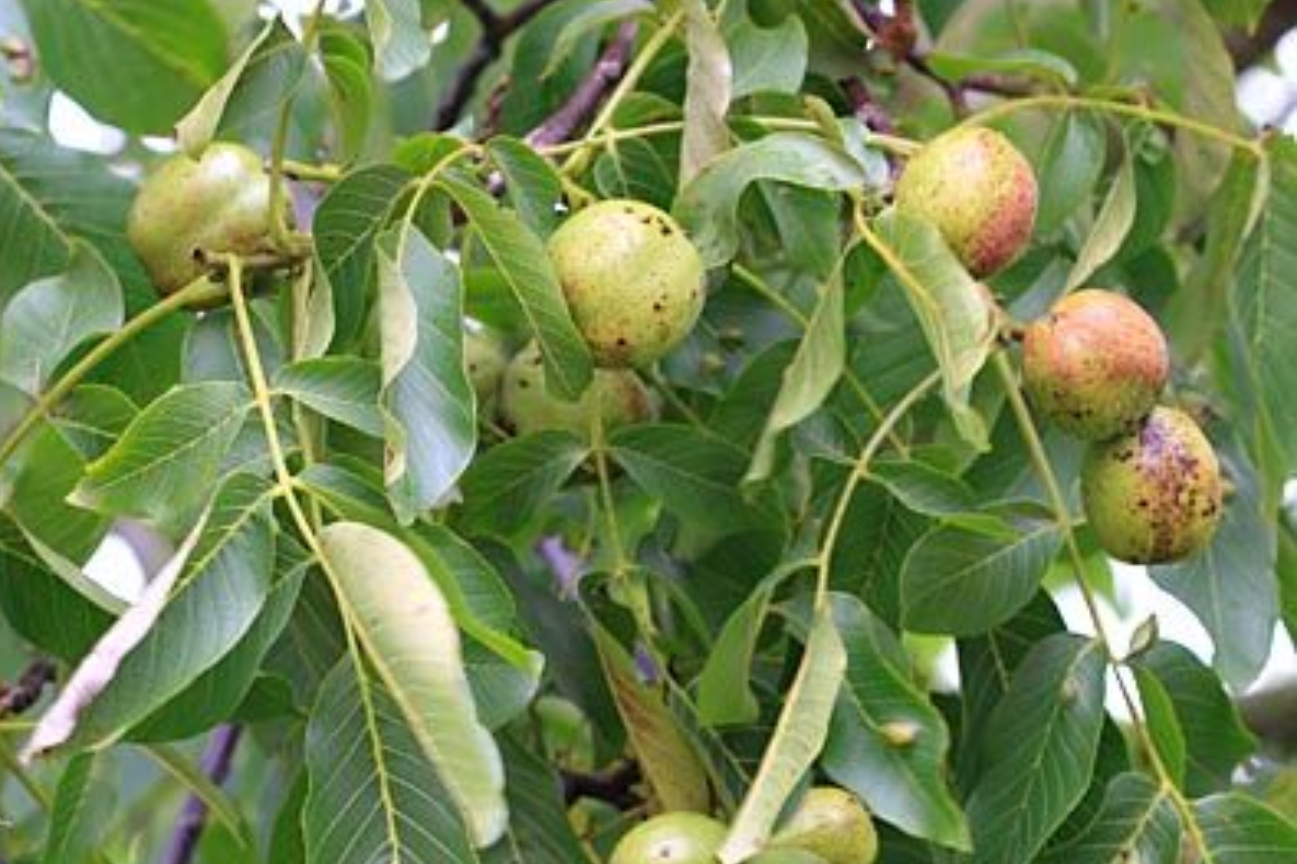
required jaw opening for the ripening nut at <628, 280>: 4 centimetres
